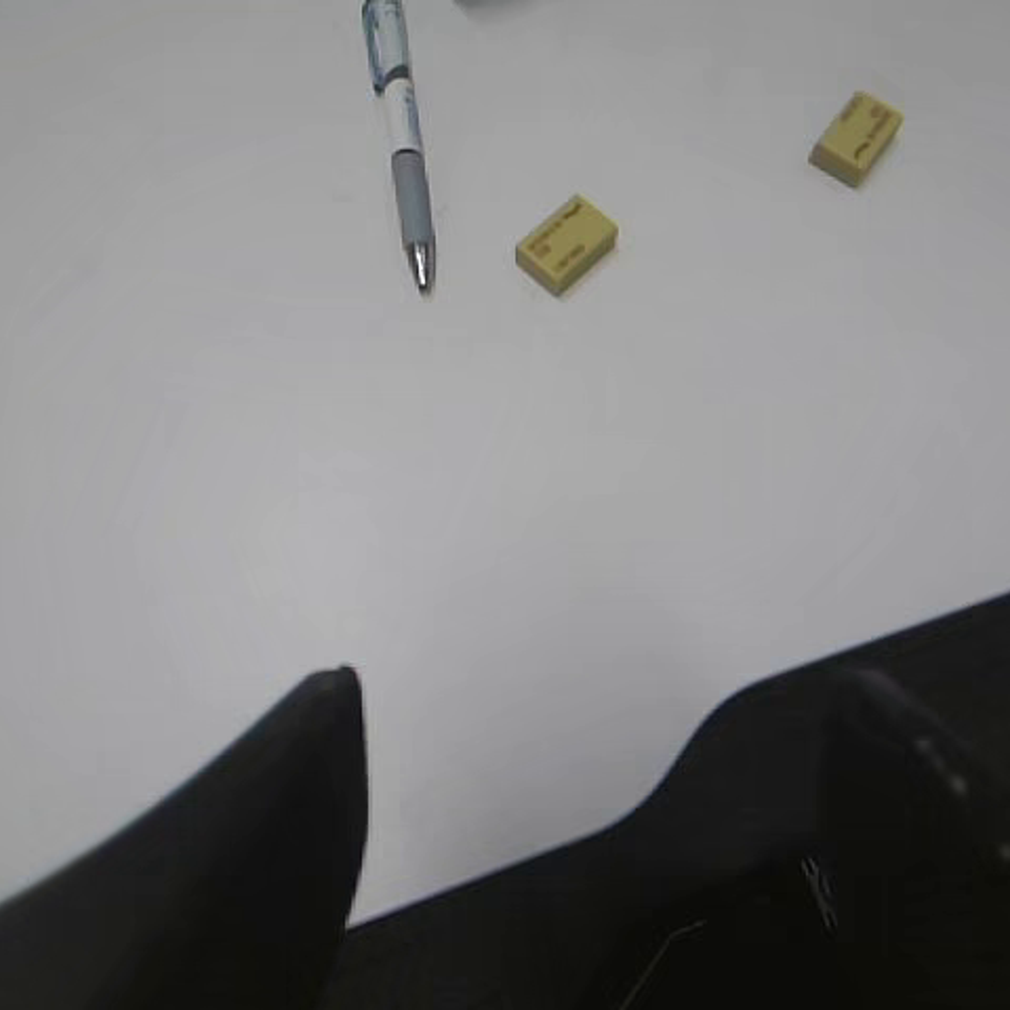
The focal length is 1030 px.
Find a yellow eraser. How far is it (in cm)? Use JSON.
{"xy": [575, 236], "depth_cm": 36.2}
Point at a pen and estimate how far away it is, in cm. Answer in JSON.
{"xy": [415, 240], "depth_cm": 36.2}
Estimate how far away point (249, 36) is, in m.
0.403
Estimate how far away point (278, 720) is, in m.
0.102
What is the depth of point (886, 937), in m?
0.099
